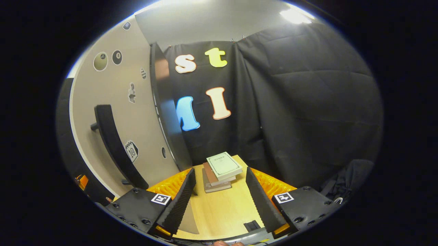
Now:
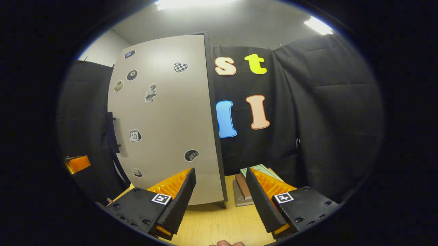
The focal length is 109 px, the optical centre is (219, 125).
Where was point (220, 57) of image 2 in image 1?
[181, 55]
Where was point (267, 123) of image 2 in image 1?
[228, 112]
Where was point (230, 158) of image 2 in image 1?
[196, 149]
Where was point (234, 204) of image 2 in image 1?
[204, 191]
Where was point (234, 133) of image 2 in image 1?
[197, 125]
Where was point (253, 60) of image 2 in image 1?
[214, 54]
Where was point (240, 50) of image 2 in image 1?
[201, 45]
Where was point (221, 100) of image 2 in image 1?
[182, 97]
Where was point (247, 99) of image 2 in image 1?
[207, 92]
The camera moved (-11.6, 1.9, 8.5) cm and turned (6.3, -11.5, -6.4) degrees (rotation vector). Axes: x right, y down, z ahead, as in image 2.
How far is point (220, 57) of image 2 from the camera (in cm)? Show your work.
Match in image 1: (181, 55)
Lens distortion: too large to triangulate
Depth ≈ 79.8 cm
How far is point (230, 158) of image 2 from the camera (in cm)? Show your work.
Match in image 1: (196, 149)
Lens distortion: too large to triangulate
Depth ≈ 82.9 cm
